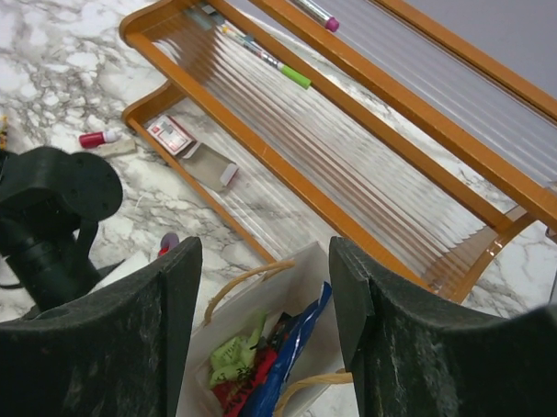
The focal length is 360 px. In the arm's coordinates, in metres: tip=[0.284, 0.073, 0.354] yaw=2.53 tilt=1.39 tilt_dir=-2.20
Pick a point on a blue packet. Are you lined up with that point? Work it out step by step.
Blue packet: pixel (260, 400)
Spot straight below the gripper: (248, 336)
Error right in the image ~ 0.008 m
Error up in the image ~ -0.059 m
Image right, in the arm's axes = (cos(yaw), sin(yaw)) = (cos(2.53), sin(2.53)) = (-0.819, 0.574)
Image up, in the arm's axes = (-sin(yaw), cos(yaw)) = (-0.574, -0.819)
Move = error right * image right + error up * image up = 0.008 * (-0.819, 0.574) + (-0.059) * (-0.574, -0.819) = (0.027, 0.053) m
Goal = tip + move = (0.284, 0.073) + (0.027, 0.053) = (0.311, 0.126) m
Distance to move = sqrt(0.027**2 + 0.053**2) = 0.059 m
Lined up (within 0.02 m)? 0.059 >= 0.02, so no
